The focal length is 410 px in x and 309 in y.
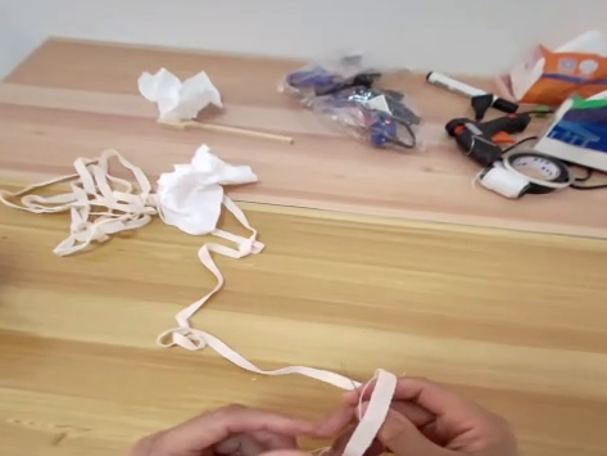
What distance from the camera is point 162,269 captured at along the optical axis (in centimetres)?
37.3

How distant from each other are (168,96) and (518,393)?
0.572m

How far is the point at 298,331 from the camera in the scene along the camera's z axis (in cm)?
34.0

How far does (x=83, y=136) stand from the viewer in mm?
550

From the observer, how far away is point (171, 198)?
43.7cm

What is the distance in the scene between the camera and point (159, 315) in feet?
1.084

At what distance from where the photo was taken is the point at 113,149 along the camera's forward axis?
1.744ft

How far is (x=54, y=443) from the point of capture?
24.8 centimetres

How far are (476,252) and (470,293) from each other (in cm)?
6.7

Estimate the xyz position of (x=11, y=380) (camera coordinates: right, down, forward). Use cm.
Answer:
(-23.0, 15.5, 28.4)

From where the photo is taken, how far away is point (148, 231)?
16.93 inches

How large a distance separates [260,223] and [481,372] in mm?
286

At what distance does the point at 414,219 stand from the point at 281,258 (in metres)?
0.161

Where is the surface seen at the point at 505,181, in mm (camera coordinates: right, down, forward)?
(228, -62, 501)

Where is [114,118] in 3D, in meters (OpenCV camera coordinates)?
(-0.236, -0.172, 0.585)

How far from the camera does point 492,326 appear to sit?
354 millimetres

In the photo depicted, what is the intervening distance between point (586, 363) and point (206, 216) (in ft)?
1.290
